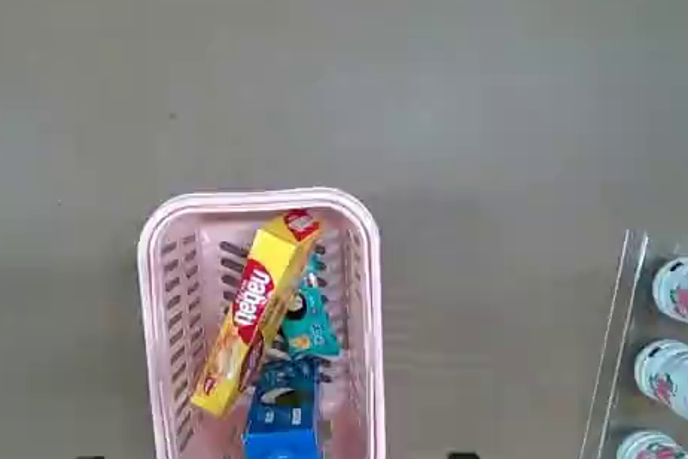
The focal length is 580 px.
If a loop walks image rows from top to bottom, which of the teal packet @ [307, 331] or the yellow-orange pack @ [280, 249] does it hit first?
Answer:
the yellow-orange pack
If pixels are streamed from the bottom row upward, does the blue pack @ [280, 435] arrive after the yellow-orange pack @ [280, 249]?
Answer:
no
